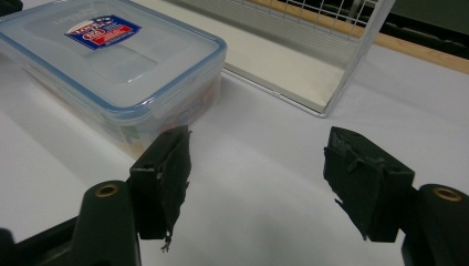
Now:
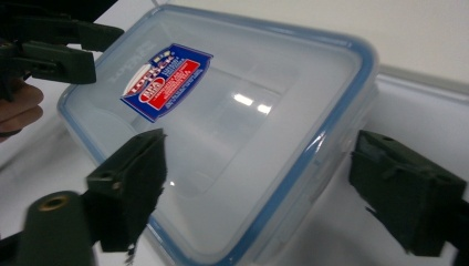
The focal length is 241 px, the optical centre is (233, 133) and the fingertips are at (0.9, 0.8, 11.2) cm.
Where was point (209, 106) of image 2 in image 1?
[135, 49]
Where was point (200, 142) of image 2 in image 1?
[128, 63]
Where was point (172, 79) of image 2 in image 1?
[110, 32]
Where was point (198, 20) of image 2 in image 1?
[133, 8]
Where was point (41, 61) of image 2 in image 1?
out of view
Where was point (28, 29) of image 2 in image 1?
out of view
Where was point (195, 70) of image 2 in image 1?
[128, 31]
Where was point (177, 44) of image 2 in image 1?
[116, 16]
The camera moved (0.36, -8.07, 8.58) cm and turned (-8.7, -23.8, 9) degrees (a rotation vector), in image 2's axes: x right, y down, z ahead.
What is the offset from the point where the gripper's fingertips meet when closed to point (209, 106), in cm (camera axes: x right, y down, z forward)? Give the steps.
Match in image 1: (135, 49)
Lens distortion: small
Corrected for the turn = (135, 49) rotated by (8.7, 23.8, -9) degrees = (223, 23)
Parallax in y = 23 − 106 = -83 px
Pixels from centre = 23 − 133 = -110 px
Depth = (focal length × move down − pixels from centre × move ahead) ÷ parallax = (241 × (-8.07) − (-110) × 8.58) ÷ (-83) = (-1944.87 − (-943.8)) ÷ (-83) = -1001.07 ÷ (-83) = 12.1 cm
Right of the camera = (x − centre x) × depth ÷ focal length = (209 − 233) × 12.1 ÷ 241 = -1.2 cm
Down from the camera = (y − centre y) × depth ÷ focal length = (106 − 133) × 12.1 ÷ 241 = -1.4 cm
Offset = (right, down, depth) − fingertips = (-1.2, -1.4, 12.1) − (0.9, 0.8, 11.2) = (-2.1, -2.2, 0.9) cm
Is that point where the fingertips would close? no
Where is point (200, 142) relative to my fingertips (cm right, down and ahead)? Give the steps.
Match in image 1: (128, 63)
Lens distortion: small
Corrected for the turn = (128, 63) rotated by (8.7, 23.8, -9) degrees = (220, 39)
Parallax in y = 39 − 142 = -103 px
Pixels from centre = 39 − 133 = -94 px
Depth = (focal length × move down − pixels from centre × move ahead) ÷ parallax = (241 × (-8.07) − (-94) × 8.58) ÷ (-103) = (-1944.87 − (-806.52)) ÷ (-103) = -1138.35 ÷ (-103) = 11.1 cm
Right of the camera = (x − centre x) × depth ÷ focal length = (200 − 233) × 11.1 ÷ 241 = -1.5 cm
Down from the camera = (y − centre y) × depth ÷ focal length = (142 − 133) × 11.1 ÷ 241 = 0.4 cm
Offset = (right, down, depth) − fingertips = (-1.5, 0.4, 11.1) − (0.9, 0.8, 11.2) = (-2.4, -0.4, -0.1) cm
Is that point where the fingertips would close? maybe
